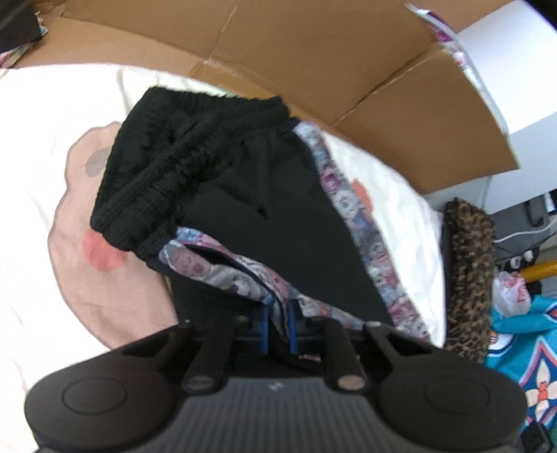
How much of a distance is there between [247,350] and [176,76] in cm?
26.6

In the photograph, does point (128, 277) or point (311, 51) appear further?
point (311, 51)

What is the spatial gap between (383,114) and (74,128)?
0.360 m

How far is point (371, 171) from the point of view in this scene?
347 millimetres

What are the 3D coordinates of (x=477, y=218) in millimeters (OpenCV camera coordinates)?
(384, -50, 377)

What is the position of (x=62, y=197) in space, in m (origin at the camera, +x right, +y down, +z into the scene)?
(-0.166, -0.036, 0.145)

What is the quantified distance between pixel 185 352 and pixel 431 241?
422mm

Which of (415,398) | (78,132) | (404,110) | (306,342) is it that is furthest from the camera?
(404,110)

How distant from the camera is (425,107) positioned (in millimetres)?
257

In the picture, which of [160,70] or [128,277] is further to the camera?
[160,70]

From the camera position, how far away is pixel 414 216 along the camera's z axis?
374mm

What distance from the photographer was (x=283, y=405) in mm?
51

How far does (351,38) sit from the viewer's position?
0.695 ft

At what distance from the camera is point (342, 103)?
30.4cm

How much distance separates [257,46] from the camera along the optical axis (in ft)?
0.794

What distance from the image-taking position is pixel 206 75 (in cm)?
25.7

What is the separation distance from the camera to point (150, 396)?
0.049 metres

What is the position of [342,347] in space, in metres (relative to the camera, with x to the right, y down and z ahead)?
(0.022, 0.034, 0.078)

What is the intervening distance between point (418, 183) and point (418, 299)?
0.677 feet

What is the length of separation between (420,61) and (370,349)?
11.90 inches

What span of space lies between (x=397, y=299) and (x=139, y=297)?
0.276 meters

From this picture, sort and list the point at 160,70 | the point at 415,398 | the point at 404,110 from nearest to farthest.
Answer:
the point at 415,398
the point at 160,70
the point at 404,110
